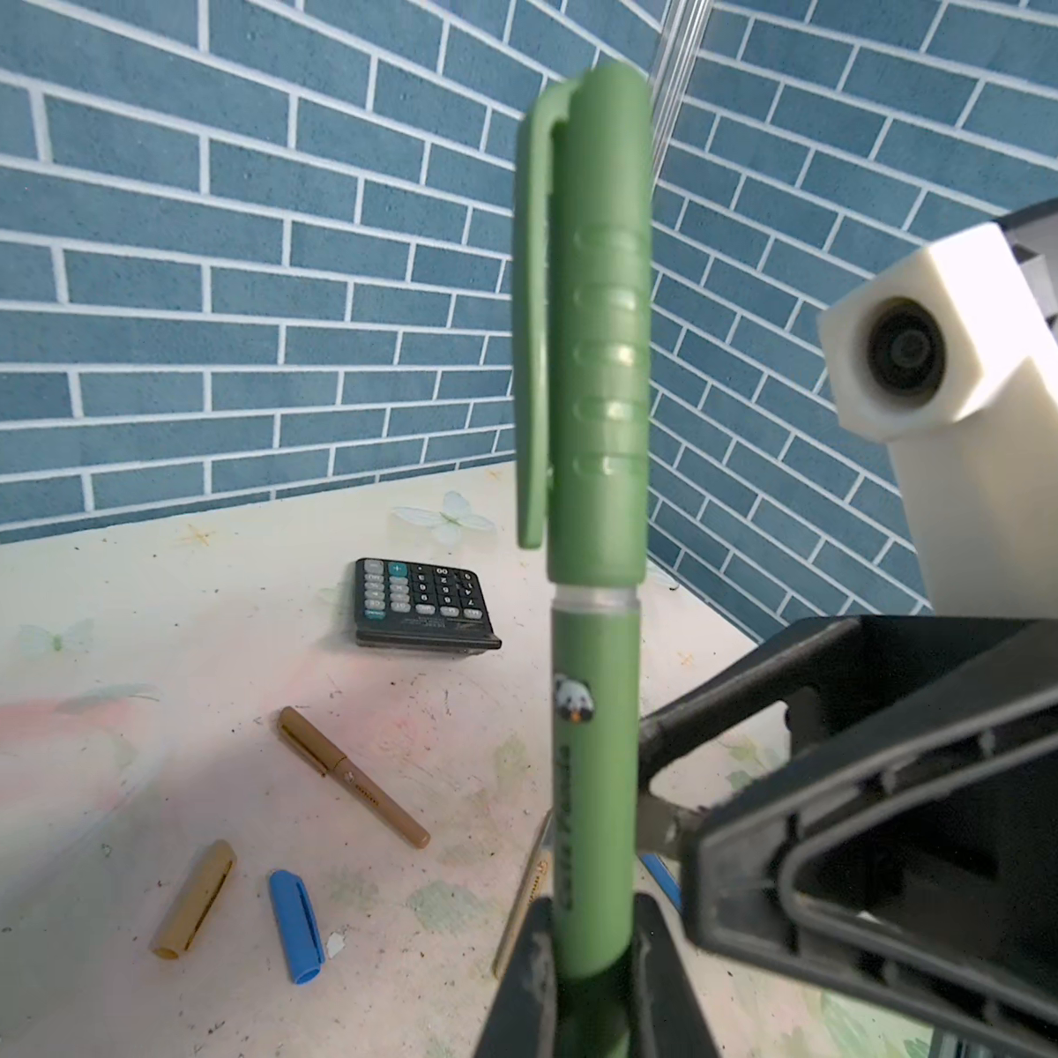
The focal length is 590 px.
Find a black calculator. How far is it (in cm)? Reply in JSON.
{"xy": [420, 604], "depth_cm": 53.9}
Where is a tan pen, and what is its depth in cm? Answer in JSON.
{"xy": [308, 740], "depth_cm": 41.6}
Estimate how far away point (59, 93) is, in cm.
36.0
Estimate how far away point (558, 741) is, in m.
0.065
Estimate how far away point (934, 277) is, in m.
0.098
